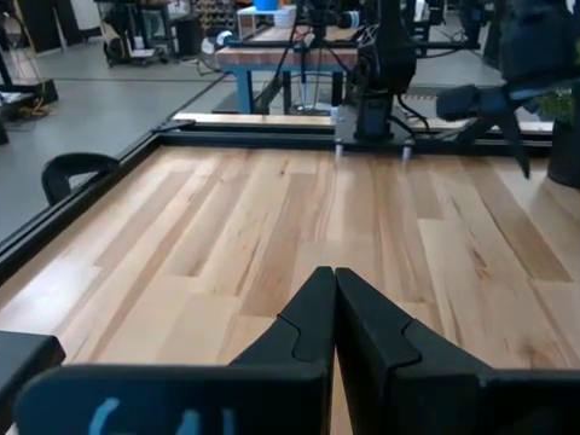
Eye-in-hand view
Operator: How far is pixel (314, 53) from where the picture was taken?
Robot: The camera is 160.8 cm from pixel (314, 53).
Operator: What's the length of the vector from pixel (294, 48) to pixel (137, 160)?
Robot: That's roughly 118.8 cm.
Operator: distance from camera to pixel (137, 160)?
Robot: Its depth is about 63.6 cm.
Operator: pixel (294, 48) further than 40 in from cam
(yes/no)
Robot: Yes
